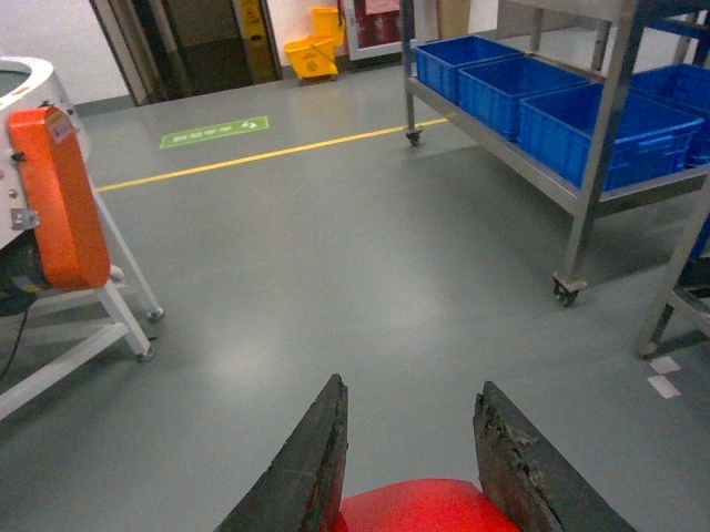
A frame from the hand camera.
[request] What's the range from the camera to the red block at 416,509? Use a full sentence.
[reply] The distance from the camera to the red block at 416,509 is 0.090 meters.
[request] Estimate the camera's range to point 600,206. Tell me briefly.
[reply] The image puts point 600,206 at a depth of 1.235 meters.
[request] Does the gap between the lens and point 422,73 exceed 1 meter?
[reply] Yes
